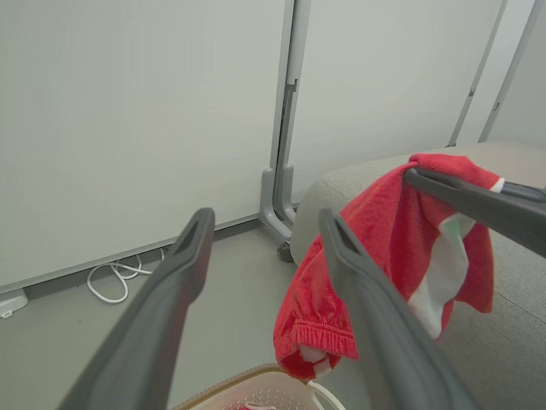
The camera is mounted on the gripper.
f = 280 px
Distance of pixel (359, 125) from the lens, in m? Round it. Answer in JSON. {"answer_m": 0.99}
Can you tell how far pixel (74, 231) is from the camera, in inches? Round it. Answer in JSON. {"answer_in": 25}
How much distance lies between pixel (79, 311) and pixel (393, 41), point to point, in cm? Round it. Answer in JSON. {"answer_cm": 118}
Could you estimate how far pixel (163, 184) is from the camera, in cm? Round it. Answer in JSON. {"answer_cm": 70}
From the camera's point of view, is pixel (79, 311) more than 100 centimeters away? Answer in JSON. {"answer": false}
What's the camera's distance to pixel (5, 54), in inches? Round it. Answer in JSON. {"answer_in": 17}
